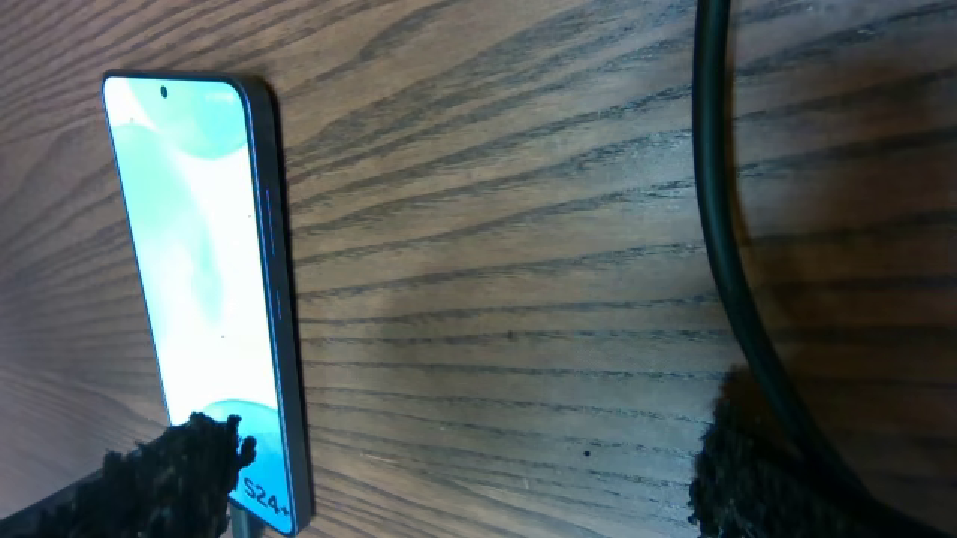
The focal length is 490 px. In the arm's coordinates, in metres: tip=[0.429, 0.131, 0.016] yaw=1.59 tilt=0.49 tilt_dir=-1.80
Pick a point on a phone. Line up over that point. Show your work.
Phone: at (190, 124)
Where the gripper would land: (522, 382)
Gap right in the picture ≈ -0.101 m
Gap up in the picture ≈ 0.059 m
Picture right, in the arm's axes = (cos(yaw), sin(yaw)) = (cos(1.59), sin(1.59)) = (-0.019, 1.000)
Picture up, in the arm's axes = (-sin(yaw), cos(yaw)) = (-1.000, -0.019)
Move = gap right × picture right + gap up × picture up = -0.101 × (-0.019, 1.000) + 0.059 × (-1.000, -0.019) = (-0.057, -0.102) m
New position = tip + move = (0.429, 0.131) + (-0.057, -0.102) = (0.372, 0.029) m
Length of the move = √((-0.057)² + (-0.102)²) = 0.117 m
Lined up before moving (within 0.02 m)? 0.117 ≥ 0.02, so no
